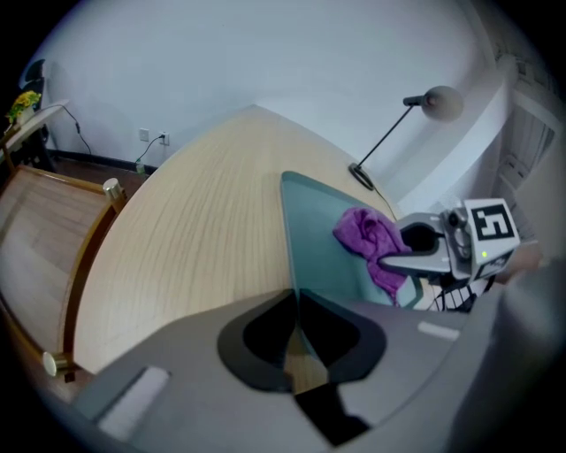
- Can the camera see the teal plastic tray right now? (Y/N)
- Y
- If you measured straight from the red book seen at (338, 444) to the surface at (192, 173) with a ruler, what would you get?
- This photo doesn't show any red book.
